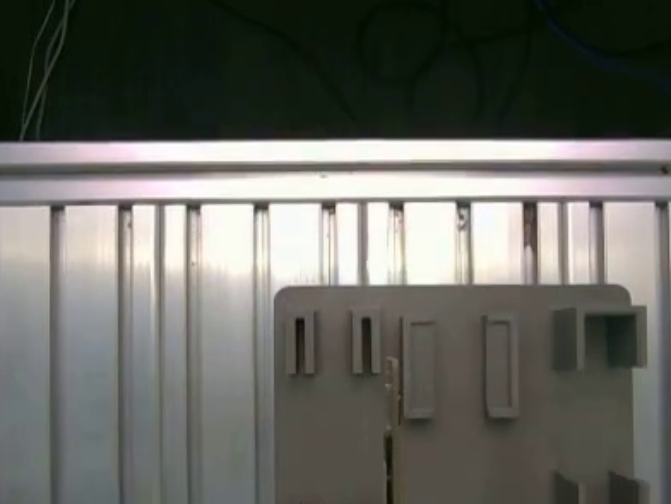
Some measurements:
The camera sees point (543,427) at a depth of 0.380 metres.
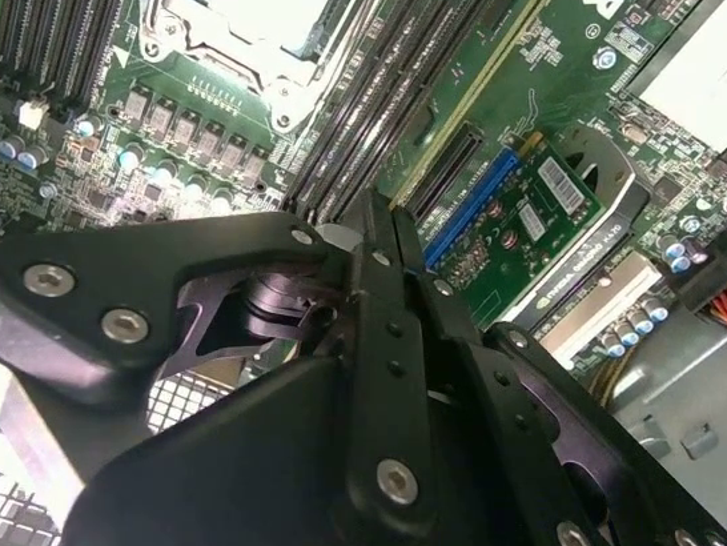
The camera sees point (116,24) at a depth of 0.188 metres.
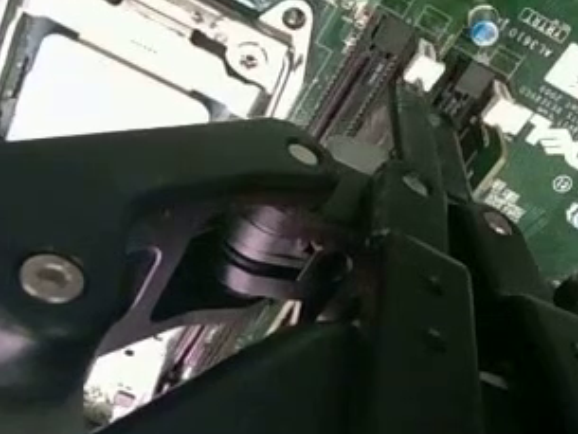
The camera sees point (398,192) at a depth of 0.120 metres.
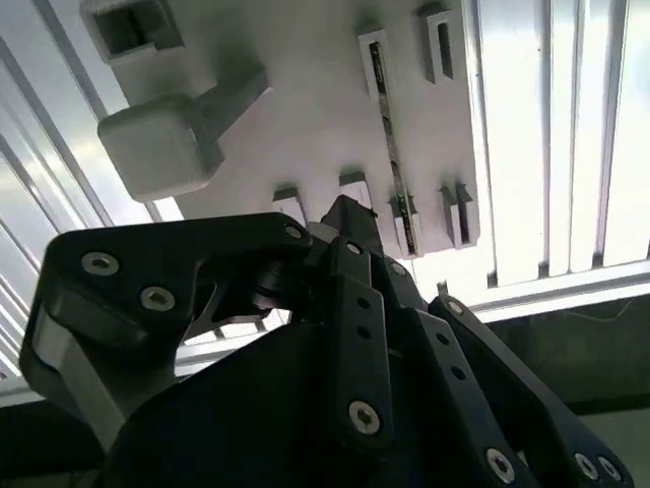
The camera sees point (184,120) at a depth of 0.123 metres.
